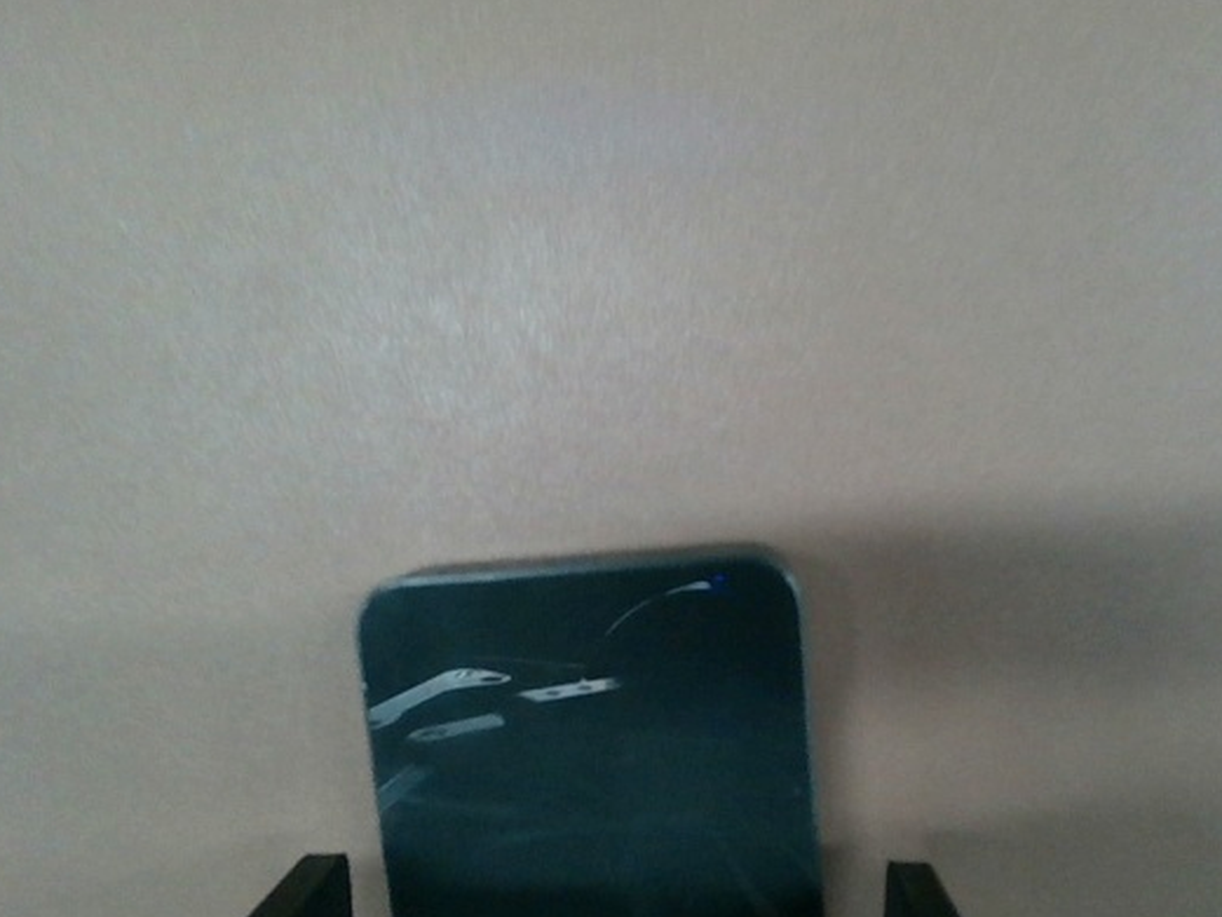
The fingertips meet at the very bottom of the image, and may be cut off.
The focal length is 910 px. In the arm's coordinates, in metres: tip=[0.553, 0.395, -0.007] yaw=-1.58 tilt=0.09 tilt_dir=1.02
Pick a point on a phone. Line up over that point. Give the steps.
Phone: pixel (599, 796)
Spot straight below the gripper: (626, 882)
Offset right in the image ≈ -0.002 m
Offset up in the image ≈ 0.022 m
Image right, in the arm's axes = (cos(yaw), sin(yaw)) = (cos(-1.58), sin(-1.58)) = (-0.009, -1.000)
Image up, in the arm's axes = (-sin(yaw), cos(yaw)) = (1.000, -0.009)
Move = offset right × image right + offset up × image up = -0.002 × (-0.009, -1.000) + 0.022 × (1.000, -0.009) = (0.022, 0.002) m
Goal = tip + move = (0.553, 0.395) + (0.022, 0.002) = (0.575, 0.397) m
Length of the move = √(0.022² + 0.002²) = 0.022 m
Lined up before moving (within 0.02 m)? 0.022 ≥ 0.02, so no
